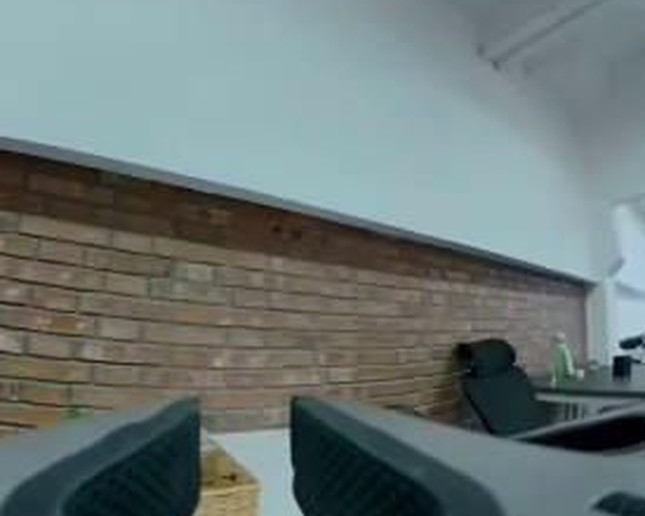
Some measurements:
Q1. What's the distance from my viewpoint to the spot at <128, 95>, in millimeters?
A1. 731mm.

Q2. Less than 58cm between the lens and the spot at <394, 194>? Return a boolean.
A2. False

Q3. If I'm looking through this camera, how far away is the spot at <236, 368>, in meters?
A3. 0.950m.

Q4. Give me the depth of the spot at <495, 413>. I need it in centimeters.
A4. 133.5cm.

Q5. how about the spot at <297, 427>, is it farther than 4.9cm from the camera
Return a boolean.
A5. True

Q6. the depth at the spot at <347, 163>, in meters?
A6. 1.148m.

